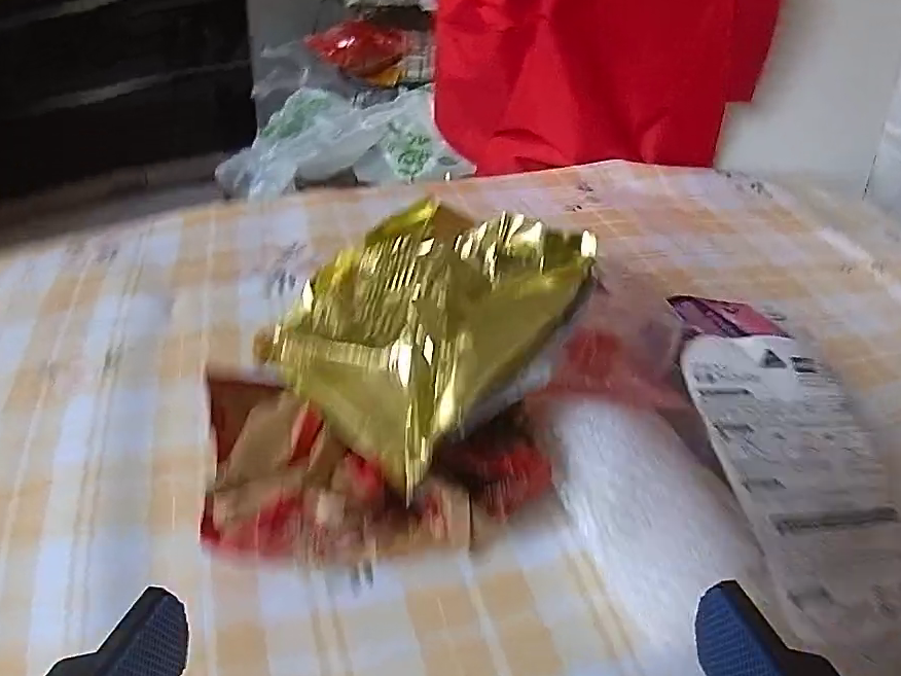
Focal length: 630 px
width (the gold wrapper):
10.6 cm.
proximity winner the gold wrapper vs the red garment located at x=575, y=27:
The gold wrapper.
